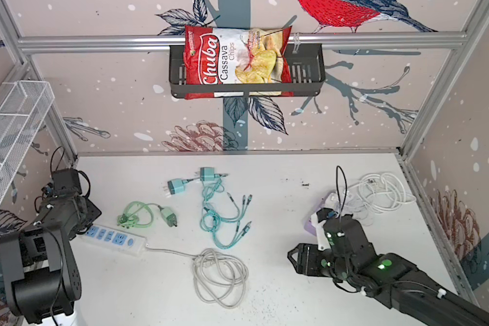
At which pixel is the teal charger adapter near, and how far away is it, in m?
(175, 187), 1.118 m
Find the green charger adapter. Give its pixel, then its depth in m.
(170, 218), 1.025 m
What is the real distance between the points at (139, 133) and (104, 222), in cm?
34.5
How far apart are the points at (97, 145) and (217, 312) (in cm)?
74.5
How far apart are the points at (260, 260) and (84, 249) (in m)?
0.501
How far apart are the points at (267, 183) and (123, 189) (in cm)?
47.3
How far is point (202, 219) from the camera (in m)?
1.044
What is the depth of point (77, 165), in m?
1.233
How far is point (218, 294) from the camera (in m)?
0.904
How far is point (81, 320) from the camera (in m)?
0.592
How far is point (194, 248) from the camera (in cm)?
99.8
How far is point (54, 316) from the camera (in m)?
0.540
